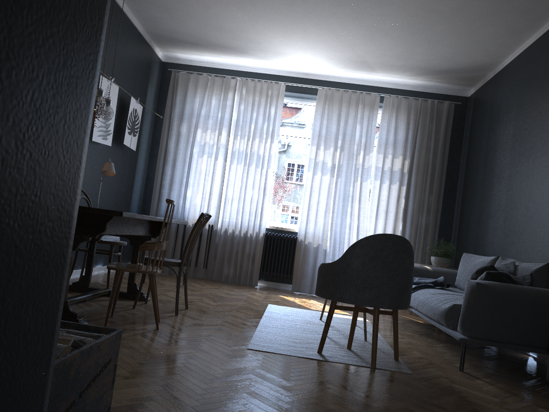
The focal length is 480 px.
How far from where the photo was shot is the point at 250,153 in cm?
640

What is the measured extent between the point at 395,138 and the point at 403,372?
4.07 meters

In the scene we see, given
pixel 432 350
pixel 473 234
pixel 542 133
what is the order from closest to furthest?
pixel 432 350 < pixel 542 133 < pixel 473 234

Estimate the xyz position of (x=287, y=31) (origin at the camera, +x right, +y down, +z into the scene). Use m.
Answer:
(0.15, -2.05, 5.34)

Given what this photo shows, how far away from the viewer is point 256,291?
19.3 feet

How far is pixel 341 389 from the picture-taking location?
2335 millimetres

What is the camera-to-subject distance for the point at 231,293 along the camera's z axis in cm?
537

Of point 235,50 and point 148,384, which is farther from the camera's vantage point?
point 235,50

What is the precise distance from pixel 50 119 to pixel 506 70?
18.2 feet

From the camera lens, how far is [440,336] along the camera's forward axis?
4.34 metres

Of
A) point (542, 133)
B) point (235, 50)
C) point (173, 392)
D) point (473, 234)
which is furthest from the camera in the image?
point (235, 50)

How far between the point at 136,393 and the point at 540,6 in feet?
14.6

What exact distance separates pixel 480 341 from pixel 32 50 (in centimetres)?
303

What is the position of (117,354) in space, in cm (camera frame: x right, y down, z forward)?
(-52, 46, 157)

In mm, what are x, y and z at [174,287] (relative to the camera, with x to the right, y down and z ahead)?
(-1098, 808, 5220)

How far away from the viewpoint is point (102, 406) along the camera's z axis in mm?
1496

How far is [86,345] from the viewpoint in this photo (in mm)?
1334

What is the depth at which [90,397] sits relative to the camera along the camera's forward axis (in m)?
1.39

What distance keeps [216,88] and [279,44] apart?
124 centimetres

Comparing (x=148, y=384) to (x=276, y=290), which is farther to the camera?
(x=276, y=290)

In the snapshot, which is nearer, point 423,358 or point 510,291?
point 510,291

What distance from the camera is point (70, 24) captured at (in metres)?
0.88

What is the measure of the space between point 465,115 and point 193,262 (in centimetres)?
421
